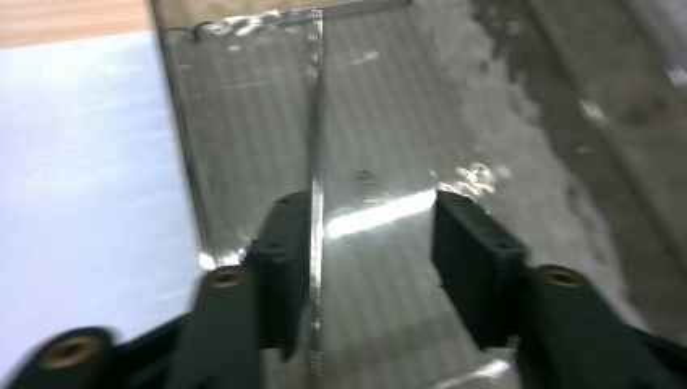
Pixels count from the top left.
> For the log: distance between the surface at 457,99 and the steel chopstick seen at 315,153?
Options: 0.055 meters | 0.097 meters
0.097 meters
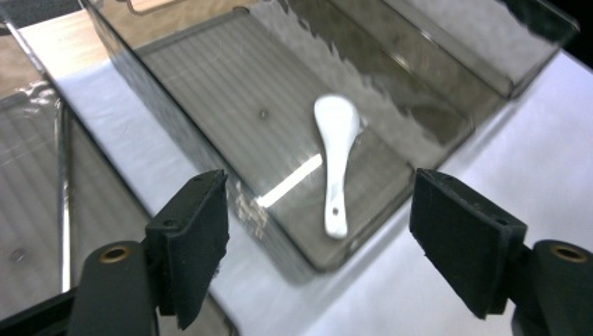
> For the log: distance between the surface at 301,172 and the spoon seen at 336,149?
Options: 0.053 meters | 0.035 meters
0.035 meters
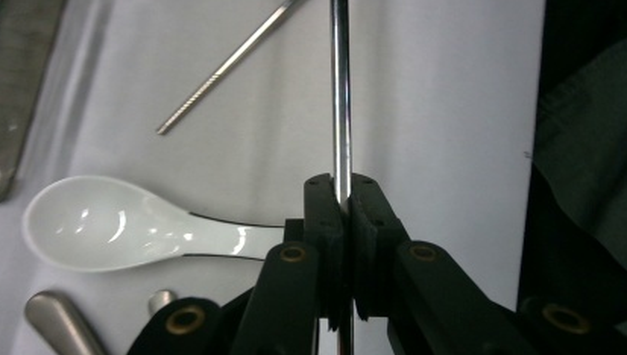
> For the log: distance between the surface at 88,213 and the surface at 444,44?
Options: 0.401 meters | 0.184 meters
0.184 meters
